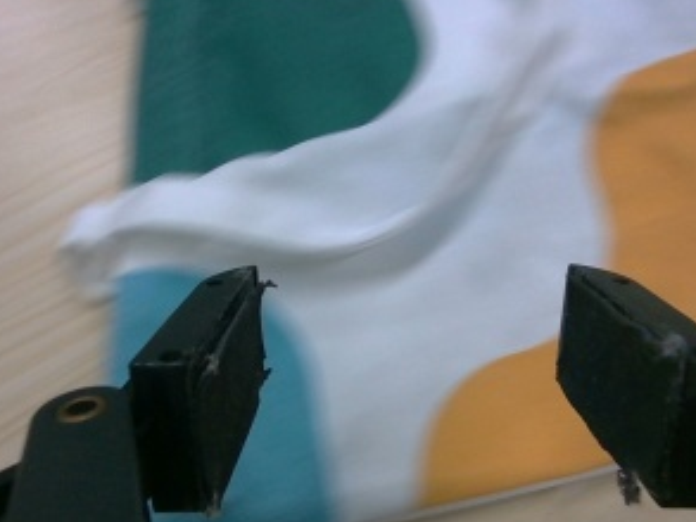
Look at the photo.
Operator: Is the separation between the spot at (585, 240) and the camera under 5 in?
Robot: no
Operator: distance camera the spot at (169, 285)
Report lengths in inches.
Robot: 8.2 in
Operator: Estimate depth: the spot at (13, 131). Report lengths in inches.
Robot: 10.3 in
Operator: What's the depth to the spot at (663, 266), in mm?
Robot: 211 mm
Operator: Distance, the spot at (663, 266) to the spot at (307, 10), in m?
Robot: 0.239 m
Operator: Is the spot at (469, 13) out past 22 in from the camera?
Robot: no
